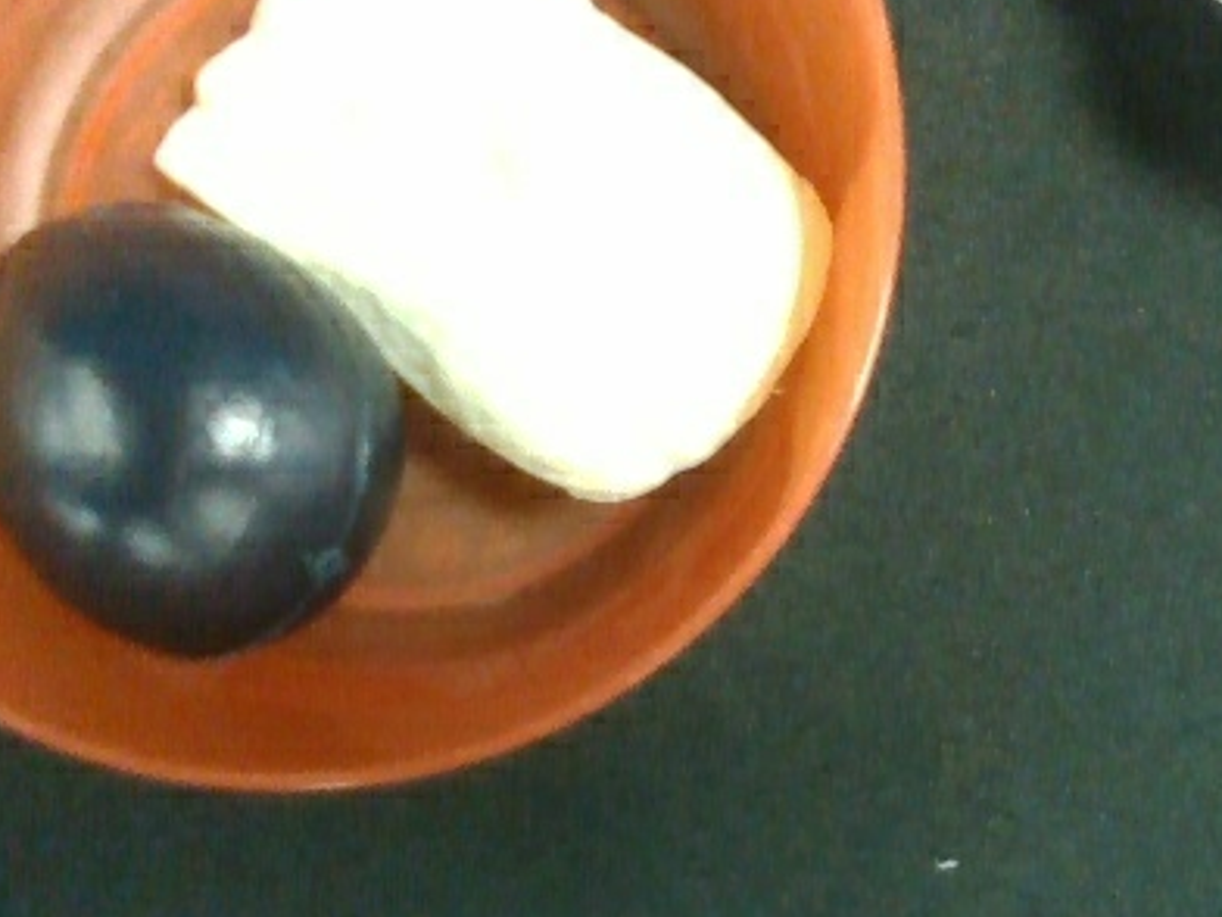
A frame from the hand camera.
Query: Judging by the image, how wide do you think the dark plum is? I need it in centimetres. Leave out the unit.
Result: 4.9
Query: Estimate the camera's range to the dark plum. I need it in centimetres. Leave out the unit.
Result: 19.0
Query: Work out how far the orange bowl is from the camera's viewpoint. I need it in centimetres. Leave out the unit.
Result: 19.2
